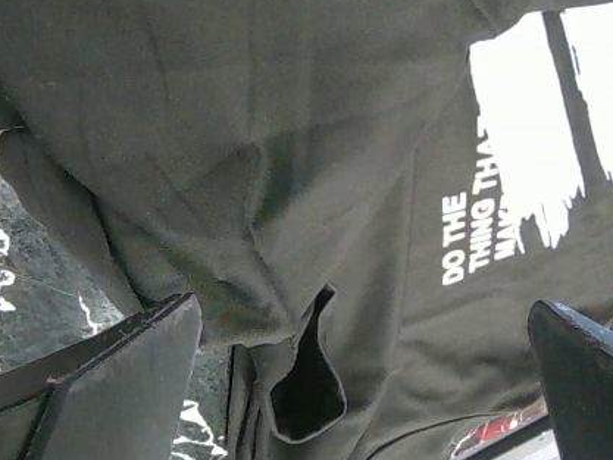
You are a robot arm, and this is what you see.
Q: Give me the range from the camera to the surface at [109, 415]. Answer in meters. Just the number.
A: 0.104
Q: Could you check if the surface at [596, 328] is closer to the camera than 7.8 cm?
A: No
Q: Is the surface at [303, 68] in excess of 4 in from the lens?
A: Yes
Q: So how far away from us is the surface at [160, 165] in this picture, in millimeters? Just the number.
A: 189
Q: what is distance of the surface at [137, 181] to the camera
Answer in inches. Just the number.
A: 7.2
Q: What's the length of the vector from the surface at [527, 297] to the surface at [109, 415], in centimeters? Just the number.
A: 29.8
